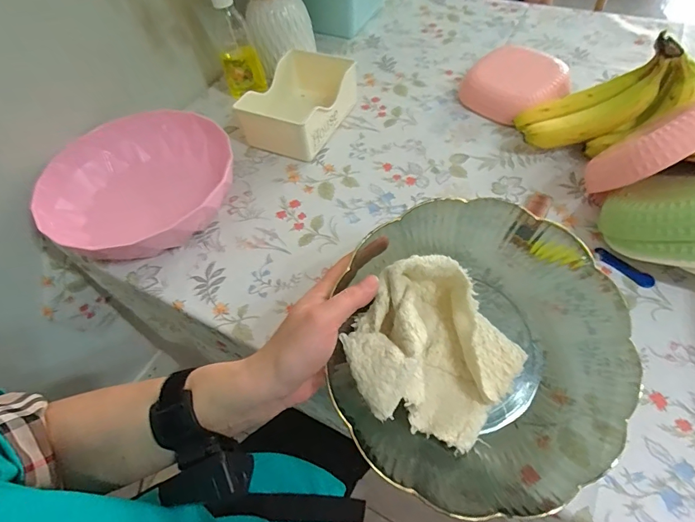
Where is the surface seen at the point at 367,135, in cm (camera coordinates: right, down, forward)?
(3.0, -18.3, 60.3)

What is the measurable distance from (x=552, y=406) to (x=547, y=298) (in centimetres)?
11.4

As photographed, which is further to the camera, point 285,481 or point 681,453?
point 285,481

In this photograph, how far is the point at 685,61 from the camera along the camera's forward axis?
45.8 cm

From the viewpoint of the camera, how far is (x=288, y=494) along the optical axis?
0.53 metres

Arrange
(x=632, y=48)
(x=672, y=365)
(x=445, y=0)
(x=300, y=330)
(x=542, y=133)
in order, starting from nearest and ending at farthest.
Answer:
(x=300, y=330), (x=672, y=365), (x=542, y=133), (x=632, y=48), (x=445, y=0)

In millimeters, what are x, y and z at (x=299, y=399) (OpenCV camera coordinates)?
(-37, 108, 321)

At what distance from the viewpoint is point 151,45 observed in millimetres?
637

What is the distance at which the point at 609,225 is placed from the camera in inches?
17.02

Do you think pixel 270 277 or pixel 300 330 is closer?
pixel 300 330

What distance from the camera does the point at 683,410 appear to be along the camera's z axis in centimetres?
35.0

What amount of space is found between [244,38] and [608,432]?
0.69 m

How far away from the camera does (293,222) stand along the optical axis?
516mm

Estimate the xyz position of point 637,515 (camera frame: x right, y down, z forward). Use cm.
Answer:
(21.9, 19.2, 30.9)

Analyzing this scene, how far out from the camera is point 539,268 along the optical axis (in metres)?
0.44

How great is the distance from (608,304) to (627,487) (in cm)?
16.4

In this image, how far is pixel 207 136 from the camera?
0.59 metres

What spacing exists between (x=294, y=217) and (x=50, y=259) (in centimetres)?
35.2

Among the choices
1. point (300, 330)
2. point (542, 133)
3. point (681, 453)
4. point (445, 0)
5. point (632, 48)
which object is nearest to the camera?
point (300, 330)

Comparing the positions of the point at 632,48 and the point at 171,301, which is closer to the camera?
the point at 171,301

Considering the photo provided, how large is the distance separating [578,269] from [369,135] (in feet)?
1.09

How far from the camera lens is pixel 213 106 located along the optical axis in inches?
27.39

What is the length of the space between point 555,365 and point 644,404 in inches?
2.92
